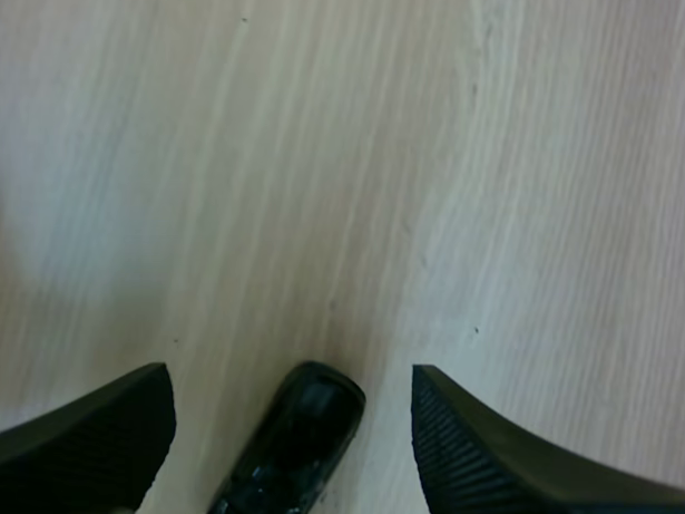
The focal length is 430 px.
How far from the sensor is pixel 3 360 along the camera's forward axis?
0.139 meters

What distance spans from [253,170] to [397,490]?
0.403ft

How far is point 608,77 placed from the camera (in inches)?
6.45

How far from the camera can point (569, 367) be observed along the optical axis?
0.158 m

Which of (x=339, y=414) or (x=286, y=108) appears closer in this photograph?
(x=339, y=414)

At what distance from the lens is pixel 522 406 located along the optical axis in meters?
0.156

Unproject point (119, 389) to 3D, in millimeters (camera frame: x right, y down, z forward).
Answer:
(-49, 29, 93)

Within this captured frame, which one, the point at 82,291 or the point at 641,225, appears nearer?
the point at 82,291

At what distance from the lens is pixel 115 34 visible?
0.146m

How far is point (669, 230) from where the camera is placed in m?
0.164

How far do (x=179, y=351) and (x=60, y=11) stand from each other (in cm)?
12.1

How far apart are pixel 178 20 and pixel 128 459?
5.44 inches

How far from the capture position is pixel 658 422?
161 millimetres

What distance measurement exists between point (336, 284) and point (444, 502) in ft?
0.258

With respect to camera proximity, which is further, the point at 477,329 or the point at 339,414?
the point at 477,329

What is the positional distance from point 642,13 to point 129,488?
22.8cm

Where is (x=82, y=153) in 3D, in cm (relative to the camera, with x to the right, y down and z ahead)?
(-8.7, -3.5, 14.4)

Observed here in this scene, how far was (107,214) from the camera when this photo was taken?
0.472ft

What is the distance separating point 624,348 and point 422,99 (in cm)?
11.9

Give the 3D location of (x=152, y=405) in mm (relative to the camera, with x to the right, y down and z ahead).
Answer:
(-46, 36, 103)

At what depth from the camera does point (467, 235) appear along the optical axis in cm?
15.6
